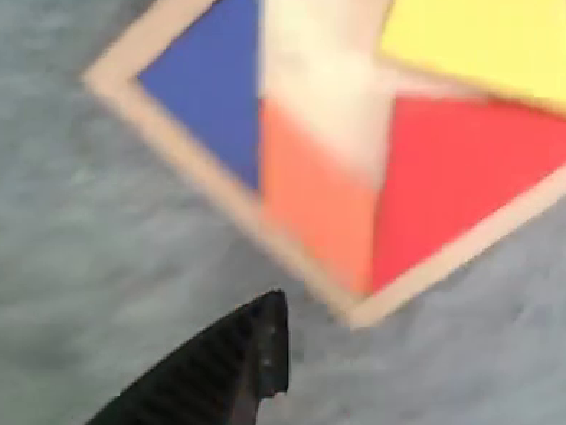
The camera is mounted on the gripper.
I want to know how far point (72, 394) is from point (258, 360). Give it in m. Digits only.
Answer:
0.165
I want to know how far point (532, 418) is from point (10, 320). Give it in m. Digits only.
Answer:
0.210
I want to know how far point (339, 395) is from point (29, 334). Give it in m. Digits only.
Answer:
0.118
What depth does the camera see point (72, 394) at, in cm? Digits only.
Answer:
25.7
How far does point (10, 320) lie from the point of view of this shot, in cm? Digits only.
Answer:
23.8
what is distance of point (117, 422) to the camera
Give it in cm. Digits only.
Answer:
9.3
